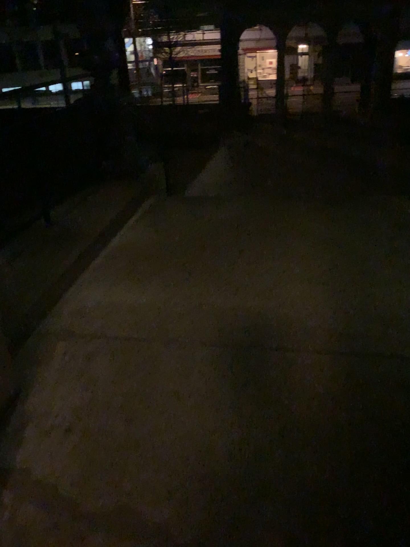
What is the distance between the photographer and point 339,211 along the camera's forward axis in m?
4.00

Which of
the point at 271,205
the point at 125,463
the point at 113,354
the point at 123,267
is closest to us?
the point at 125,463

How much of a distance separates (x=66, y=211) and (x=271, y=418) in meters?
2.63

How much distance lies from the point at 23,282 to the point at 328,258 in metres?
2.01

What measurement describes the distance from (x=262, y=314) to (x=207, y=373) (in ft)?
1.95

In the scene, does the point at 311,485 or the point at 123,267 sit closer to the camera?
the point at 311,485

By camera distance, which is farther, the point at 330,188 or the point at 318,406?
the point at 330,188

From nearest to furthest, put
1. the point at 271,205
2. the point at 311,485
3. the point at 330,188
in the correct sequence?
the point at 311,485
the point at 271,205
the point at 330,188

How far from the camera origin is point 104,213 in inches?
151

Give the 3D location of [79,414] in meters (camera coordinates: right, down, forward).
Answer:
(-0.55, 0.64, 2.00)

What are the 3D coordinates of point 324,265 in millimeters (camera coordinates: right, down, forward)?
(824, -18, 3109)

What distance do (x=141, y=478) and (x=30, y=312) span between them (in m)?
1.25

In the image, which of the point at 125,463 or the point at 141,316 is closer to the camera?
the point at 125,463

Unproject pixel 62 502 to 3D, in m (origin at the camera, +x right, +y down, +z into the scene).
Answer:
(-0.51, 0.84, 1.62)

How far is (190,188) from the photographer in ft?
15.9

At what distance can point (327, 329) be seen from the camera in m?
2.45

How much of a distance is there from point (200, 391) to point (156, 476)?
0.47m

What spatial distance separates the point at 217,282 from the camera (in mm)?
2988

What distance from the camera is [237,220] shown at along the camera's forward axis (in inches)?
156

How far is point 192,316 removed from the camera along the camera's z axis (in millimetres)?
2650

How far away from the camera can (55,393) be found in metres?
2.13

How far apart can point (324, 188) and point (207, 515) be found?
374 centimetres

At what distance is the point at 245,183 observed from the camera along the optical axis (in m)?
4.95
